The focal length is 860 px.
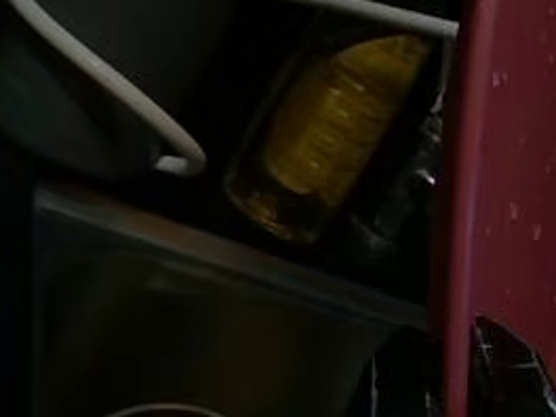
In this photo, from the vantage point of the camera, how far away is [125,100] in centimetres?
46.8

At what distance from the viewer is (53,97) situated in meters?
0.487

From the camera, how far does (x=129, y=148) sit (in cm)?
50.8

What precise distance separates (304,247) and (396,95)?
123 mm

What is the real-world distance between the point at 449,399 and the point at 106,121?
0.429 meters

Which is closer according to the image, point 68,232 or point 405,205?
point 68,232

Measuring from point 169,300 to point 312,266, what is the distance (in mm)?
110

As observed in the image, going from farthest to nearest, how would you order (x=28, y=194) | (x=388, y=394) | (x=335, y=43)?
(x=335, y=43)
(x=28, y=194)
(x=388, y=394)

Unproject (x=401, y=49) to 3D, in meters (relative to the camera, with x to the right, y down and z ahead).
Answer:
(0.079, -0.102, 0.552)

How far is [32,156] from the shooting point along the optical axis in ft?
1.649

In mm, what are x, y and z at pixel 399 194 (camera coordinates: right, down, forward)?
(89, -11, 628)

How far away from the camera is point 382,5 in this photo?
1.659 ft

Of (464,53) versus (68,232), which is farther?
(68,232)

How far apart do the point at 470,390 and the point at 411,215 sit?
0.554 m

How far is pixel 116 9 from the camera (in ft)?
1.533

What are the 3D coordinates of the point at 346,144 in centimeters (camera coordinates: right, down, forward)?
(4.6, -4.3, 57.2)

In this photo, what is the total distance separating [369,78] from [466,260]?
487 millimetres

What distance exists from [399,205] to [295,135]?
4.09 inches

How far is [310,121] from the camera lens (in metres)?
0.574

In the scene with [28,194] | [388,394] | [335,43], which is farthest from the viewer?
[335,43]

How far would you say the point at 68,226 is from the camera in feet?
1.653

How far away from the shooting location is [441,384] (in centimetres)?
8.4
